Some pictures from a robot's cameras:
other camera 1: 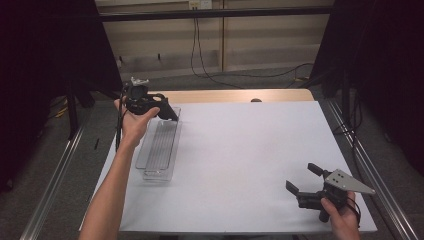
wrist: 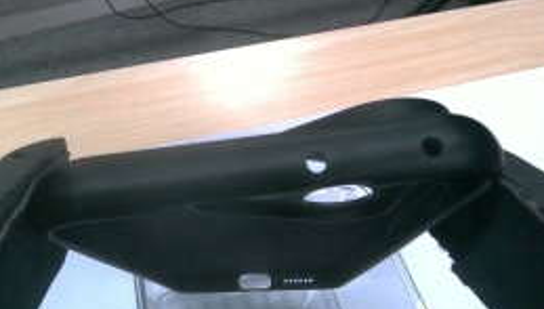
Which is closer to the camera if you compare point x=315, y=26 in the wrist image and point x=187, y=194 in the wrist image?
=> Point x=187, y=194 in the wrist image.
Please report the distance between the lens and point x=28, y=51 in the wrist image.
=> 131.7cm.
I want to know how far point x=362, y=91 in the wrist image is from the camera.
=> 37.0cm.
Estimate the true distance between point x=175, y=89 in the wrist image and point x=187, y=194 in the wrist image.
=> 28.8cm.
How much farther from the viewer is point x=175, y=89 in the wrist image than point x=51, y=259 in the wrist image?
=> 26.6cm.
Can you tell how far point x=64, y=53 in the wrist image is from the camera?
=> 132.4cm.
